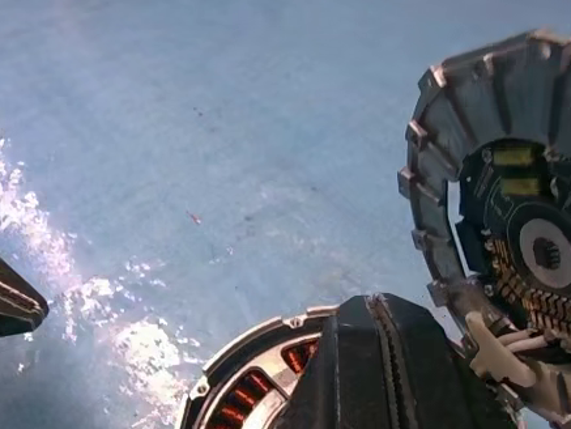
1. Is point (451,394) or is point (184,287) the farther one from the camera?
It's point (184,287).
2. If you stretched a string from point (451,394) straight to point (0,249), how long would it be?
Approximately 237 millimeters.
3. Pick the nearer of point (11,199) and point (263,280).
Point (263,280) is in front.
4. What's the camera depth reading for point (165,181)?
Roughly 272 millimeters from the viewpoint.
